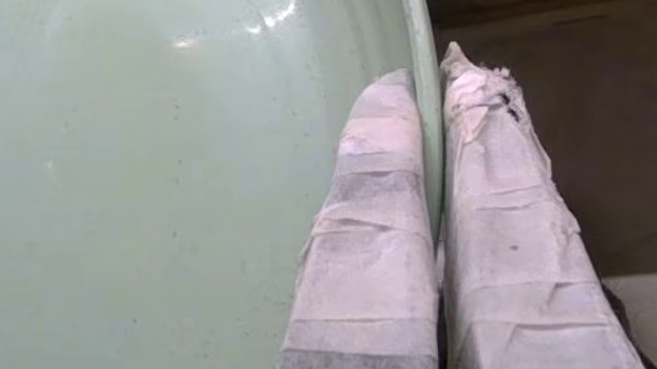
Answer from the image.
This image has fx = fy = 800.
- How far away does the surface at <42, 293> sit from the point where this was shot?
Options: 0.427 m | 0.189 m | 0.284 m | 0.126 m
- 0.189 m
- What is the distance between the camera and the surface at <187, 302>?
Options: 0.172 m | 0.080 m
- 0.172 m
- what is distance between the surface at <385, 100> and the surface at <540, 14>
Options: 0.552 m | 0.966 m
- 0.966 m
